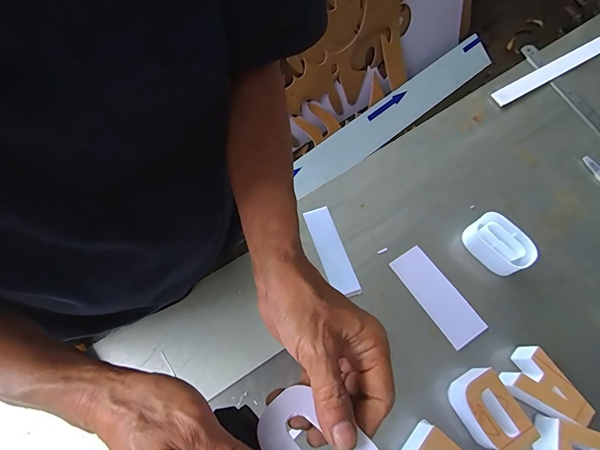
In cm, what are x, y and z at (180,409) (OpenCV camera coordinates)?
(-7.0, 10.7, 21.0)

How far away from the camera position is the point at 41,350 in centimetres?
24.6

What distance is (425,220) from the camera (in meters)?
0.55

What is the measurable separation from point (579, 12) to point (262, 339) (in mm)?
2130

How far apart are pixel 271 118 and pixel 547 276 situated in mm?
449

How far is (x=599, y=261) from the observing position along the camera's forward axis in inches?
20.94

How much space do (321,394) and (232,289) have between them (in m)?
0.28

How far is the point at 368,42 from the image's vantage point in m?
1.37

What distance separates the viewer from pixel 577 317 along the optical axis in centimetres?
50.4

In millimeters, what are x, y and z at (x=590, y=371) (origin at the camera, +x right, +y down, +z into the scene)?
(376, 191, 490)

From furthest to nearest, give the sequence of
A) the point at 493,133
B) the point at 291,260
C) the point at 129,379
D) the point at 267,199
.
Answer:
1. the point at 493,133
2. the point at 267,199
3. the point at 291,260
4. the point at 129,379

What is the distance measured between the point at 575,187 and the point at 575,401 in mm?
328

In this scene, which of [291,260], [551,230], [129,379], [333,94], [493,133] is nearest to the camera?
[129,379]

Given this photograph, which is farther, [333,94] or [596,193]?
[333,94]

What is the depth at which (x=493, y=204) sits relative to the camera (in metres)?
0.57

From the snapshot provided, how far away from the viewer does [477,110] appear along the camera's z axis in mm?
629

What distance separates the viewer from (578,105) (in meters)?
0.65

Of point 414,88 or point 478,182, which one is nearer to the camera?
point 478,182

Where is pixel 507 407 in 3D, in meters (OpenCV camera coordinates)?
(0.235, 0.208, 0.424)

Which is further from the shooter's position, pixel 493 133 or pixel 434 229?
pixel 493 133

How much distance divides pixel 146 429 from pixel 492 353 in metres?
0.45

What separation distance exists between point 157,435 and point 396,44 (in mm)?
1559

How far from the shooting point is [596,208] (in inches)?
22.64
